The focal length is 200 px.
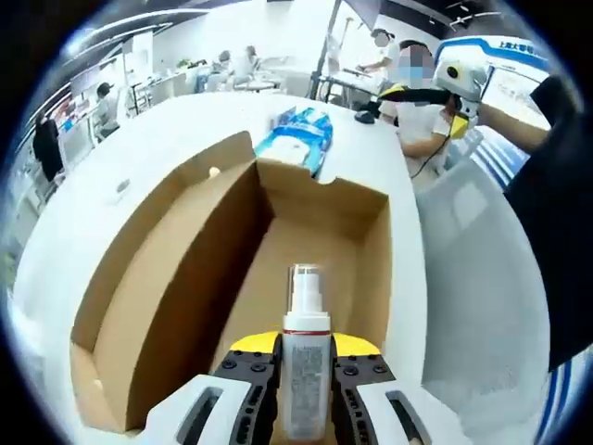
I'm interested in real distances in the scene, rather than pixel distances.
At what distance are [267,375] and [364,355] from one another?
0.147 feet

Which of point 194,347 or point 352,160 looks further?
point 352,160

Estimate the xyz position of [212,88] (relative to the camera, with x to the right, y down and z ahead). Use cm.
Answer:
(-154.8, -255.6, 219.0)

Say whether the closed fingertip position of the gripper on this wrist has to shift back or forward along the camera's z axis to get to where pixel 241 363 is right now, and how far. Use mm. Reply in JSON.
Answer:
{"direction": "back", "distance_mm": 54}

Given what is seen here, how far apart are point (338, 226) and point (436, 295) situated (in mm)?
192

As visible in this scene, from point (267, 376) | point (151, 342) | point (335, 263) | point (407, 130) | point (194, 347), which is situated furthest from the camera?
point (407, 130)

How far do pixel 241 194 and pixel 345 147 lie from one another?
13.31 inches

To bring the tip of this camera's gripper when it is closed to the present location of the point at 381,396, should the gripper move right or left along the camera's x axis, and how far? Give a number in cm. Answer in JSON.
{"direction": "right", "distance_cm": 2.7}

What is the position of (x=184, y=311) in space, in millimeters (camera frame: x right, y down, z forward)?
(-101, 56, 134)

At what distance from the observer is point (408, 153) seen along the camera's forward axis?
0.88 m

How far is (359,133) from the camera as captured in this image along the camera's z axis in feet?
1.66

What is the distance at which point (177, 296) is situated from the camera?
123mm

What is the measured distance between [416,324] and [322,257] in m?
0.16

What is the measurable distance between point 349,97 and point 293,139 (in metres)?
1.91

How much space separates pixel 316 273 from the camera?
0.11m

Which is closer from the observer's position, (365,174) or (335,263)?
(335,263)

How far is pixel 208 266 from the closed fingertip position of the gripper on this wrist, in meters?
0.10

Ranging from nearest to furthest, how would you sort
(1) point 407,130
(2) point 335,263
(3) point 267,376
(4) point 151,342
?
(3) point 267,376 < (4) point 151,342 < (2) point 335,263 < (1) point 407,130

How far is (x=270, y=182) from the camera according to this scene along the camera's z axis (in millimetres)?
220

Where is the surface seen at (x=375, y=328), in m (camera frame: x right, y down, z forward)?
(0.052, 0.064, 0.132)

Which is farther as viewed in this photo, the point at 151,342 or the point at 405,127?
the point at 405,127

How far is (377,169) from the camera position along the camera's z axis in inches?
15.71

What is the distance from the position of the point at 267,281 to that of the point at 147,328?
14.4cm

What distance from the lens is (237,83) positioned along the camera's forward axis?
6.120 ft

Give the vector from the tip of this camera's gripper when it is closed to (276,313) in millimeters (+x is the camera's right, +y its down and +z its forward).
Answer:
(-30, 25, 77)

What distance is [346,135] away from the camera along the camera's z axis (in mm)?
474

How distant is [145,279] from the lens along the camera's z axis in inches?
5.13
